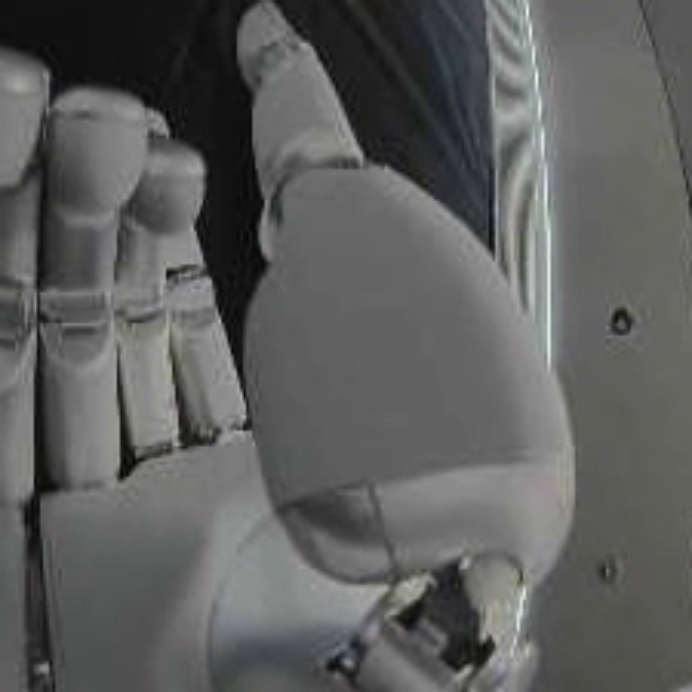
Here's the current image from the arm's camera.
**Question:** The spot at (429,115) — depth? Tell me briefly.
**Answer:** Approximately 1.28 meters.

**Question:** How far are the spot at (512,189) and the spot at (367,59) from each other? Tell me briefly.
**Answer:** I'd say 1.01 meters.

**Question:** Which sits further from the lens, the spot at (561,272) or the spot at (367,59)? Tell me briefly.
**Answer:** I think the spot at (561,272).

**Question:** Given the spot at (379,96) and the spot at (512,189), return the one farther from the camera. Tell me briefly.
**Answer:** The farther one is the spot at (512,189).

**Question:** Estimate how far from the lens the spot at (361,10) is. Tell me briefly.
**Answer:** Looks like 0.97 meters.

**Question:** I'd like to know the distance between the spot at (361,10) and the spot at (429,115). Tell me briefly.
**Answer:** Somewhere around 0.41 meters.

